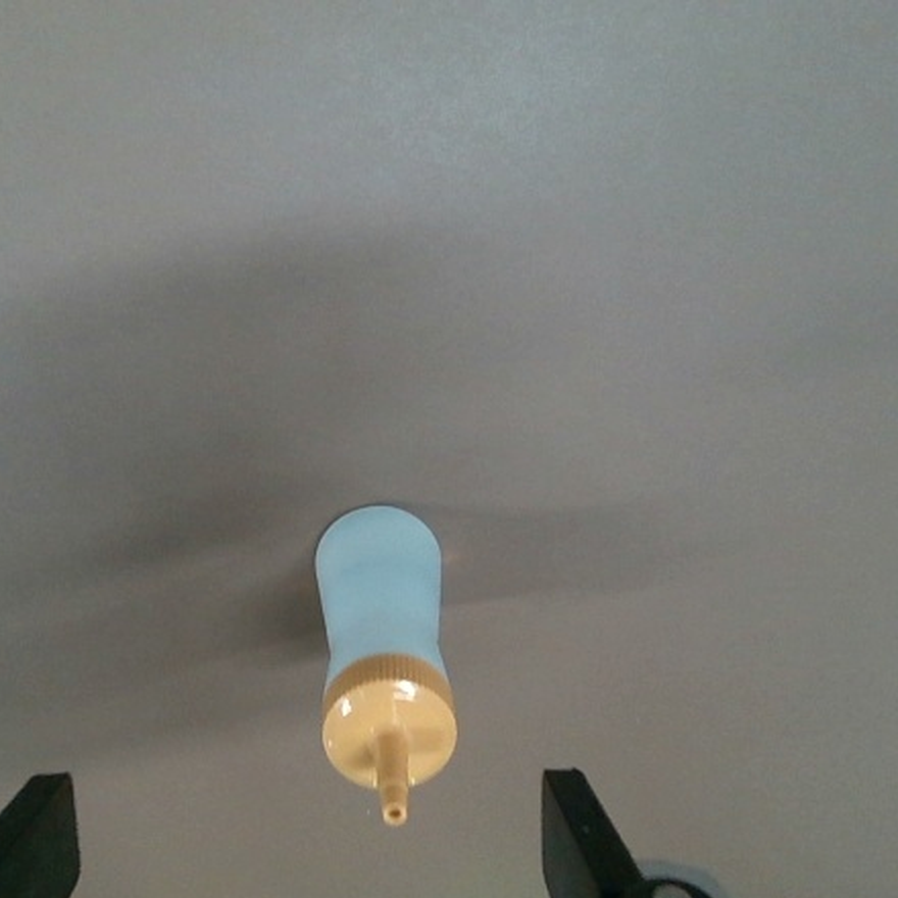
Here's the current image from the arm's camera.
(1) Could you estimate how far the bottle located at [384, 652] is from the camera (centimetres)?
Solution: It's about 31.5 centimetres away.
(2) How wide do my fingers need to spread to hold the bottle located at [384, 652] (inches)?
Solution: Best guess: 1.9 inches.
